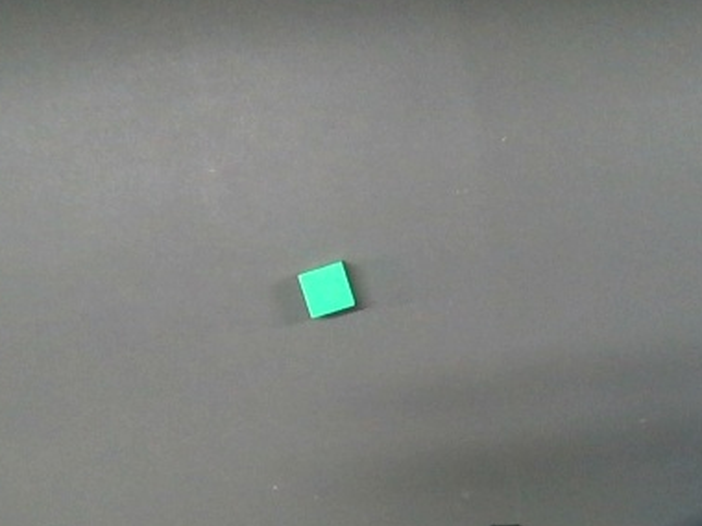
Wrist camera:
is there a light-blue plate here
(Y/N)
N
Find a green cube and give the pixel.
(324, 286)
